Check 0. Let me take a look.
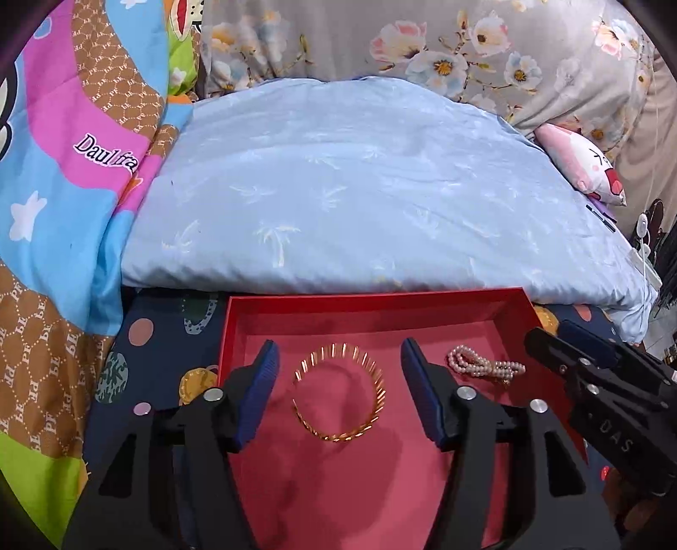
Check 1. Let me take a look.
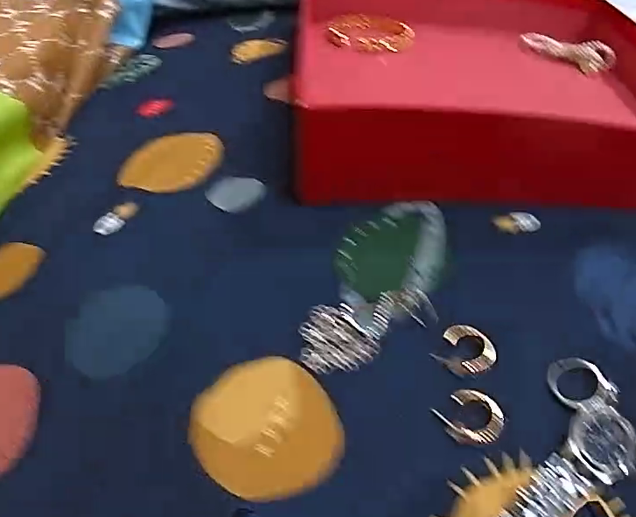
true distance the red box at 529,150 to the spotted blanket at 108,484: 199 mm
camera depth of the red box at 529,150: 209 mm
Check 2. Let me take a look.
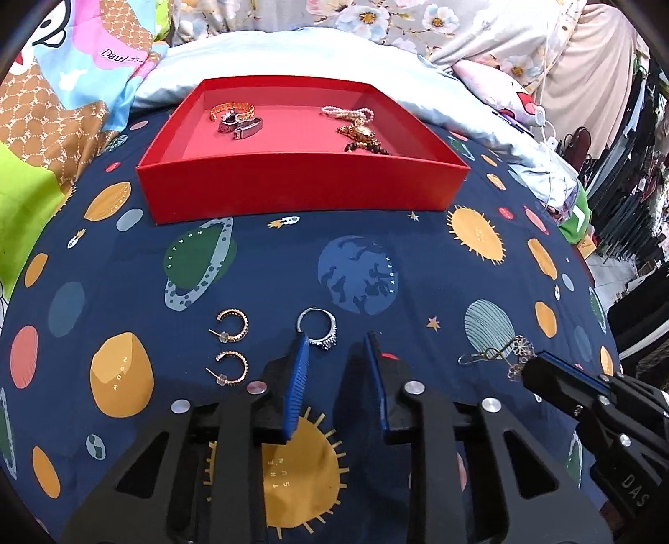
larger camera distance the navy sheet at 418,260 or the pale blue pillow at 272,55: The pale blue pillow
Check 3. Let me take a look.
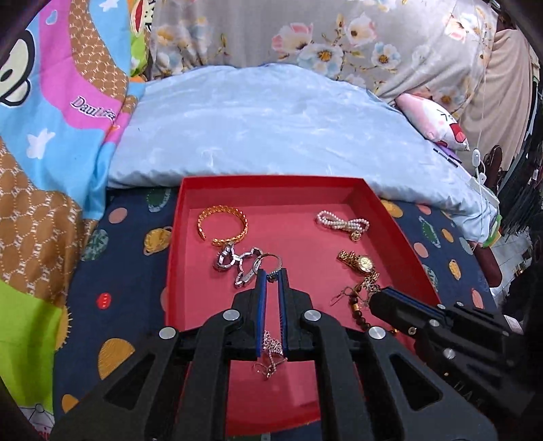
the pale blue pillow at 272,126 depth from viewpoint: 370 mm
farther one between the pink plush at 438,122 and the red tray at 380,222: The pink plush
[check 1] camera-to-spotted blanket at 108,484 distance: 146 mm
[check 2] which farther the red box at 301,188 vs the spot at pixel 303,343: The red box at 301,188
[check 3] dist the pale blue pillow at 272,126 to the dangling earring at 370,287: 322 mm
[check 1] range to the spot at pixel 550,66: 352 mm
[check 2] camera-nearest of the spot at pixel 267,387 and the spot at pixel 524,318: The spot at pixel 267,387
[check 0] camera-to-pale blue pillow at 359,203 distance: 259 mm
